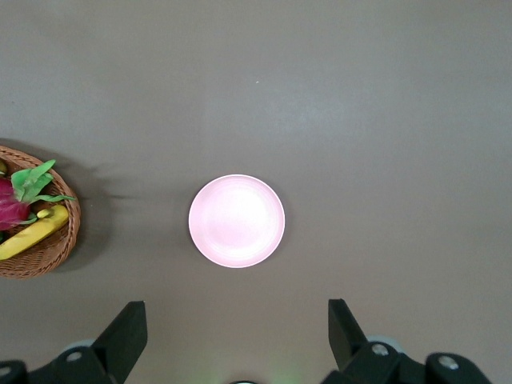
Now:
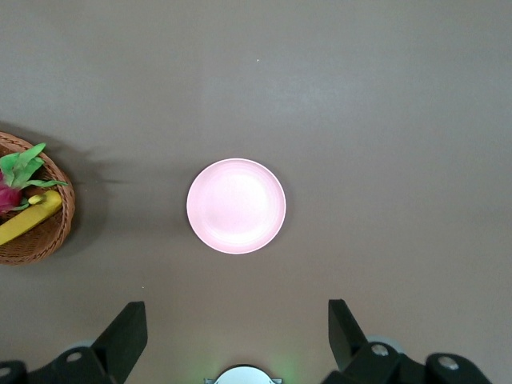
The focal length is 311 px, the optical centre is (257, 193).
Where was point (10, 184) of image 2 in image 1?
[20, 199]
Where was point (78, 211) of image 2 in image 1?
[83, 225]
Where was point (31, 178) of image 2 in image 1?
[40, 193]
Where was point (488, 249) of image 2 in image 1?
[485, 263]
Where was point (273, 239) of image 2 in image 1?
[273, 253]
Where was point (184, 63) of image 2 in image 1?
[188, 85]
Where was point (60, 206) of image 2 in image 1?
[66, 220]
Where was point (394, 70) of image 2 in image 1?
[387, 90]
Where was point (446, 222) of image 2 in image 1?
[442, 236]
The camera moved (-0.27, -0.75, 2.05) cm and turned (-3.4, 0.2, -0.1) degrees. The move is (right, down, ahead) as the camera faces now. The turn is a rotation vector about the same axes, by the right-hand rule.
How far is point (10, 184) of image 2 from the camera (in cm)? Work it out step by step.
Match in image 1: (20, 199)
Lens distortion: small
With the camera's turn undone = (20, 199) rotated by (3.4, -0.2, 0.1) degrees = (18, 180)
Parallax in x = 18 - 10 = 8 px, too small to triangulate
Estimated depth ≈ 51.6 cm
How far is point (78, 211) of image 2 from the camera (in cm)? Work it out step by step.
Match in image 1: (83, 225)
Lens distortion: small
With the camera's turn undone = (83, 225) rotated by (3.4, -0.2, 0.1) degrees = (82, 206)
Parallax in y = 206 - 211 = -5 px, too small to triangulate
Estimated depth ≈ 62.8 cm
